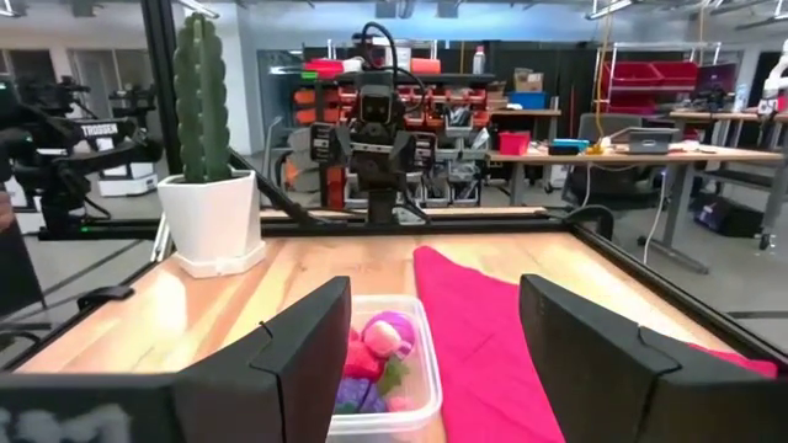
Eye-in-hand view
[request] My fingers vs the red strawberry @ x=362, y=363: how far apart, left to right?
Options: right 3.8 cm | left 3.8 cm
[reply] left 3.8 cm
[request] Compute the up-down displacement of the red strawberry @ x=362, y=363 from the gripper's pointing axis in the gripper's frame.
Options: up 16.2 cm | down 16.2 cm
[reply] down 16.2 cm
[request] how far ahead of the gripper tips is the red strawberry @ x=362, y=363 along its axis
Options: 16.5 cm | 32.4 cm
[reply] 16.5 cm
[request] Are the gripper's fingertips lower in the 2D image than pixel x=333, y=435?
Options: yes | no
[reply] no
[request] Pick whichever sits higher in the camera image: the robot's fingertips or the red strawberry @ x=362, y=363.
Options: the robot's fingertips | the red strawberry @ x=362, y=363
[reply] the robot's fingertips
